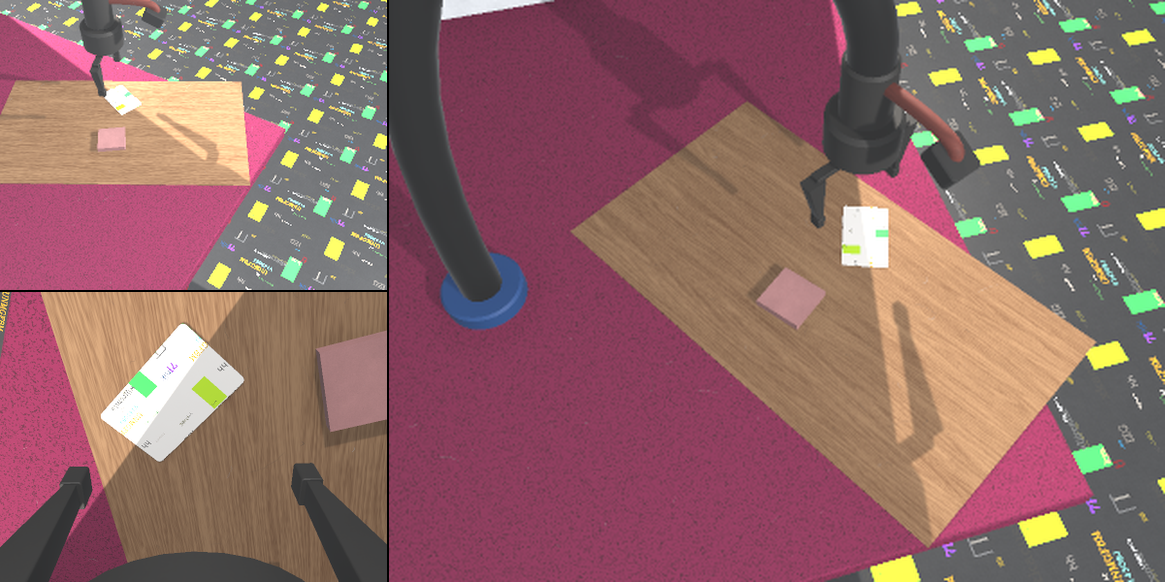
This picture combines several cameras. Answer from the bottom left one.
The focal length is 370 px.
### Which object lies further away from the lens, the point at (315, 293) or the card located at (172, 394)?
I'd go with the card located at (172, 394).

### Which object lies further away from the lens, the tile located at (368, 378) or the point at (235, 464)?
I'd go with the point at (235, 464).

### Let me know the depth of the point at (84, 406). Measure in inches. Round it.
10 in, roughly.

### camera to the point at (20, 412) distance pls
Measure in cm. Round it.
It's 25 cm away.

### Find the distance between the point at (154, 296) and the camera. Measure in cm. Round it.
Maybe 21 cm.

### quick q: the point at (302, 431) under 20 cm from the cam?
nope

